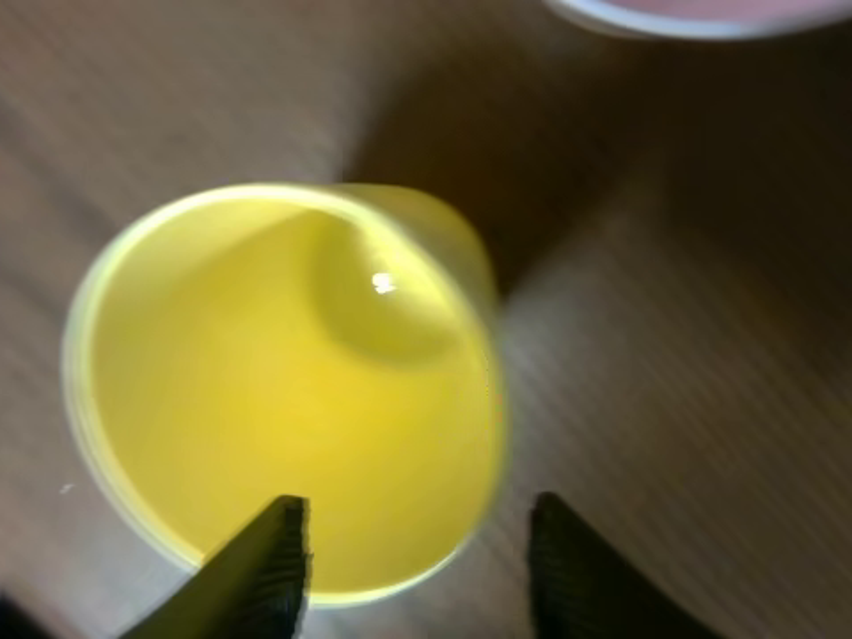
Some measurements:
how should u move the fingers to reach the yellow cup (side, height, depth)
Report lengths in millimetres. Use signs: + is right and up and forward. -27, 10, 74
